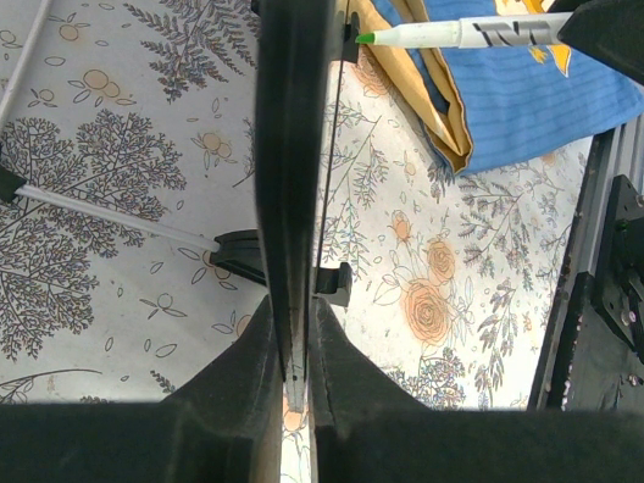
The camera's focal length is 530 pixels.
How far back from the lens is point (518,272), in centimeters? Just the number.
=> 40.4
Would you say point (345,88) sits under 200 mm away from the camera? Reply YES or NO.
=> NO
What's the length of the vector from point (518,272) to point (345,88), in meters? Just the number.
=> 0.194
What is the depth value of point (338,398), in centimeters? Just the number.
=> 7.8
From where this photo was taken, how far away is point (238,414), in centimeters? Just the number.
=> 6.9
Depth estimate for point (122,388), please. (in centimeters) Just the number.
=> 20.1
